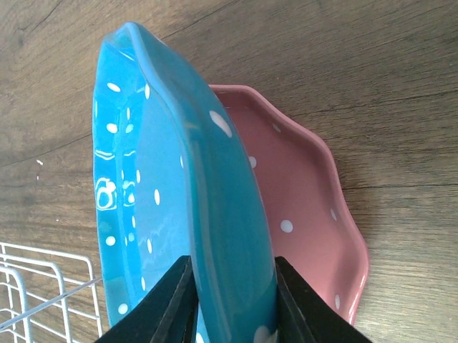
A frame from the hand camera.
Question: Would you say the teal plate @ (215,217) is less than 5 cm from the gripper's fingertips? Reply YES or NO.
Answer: YES.

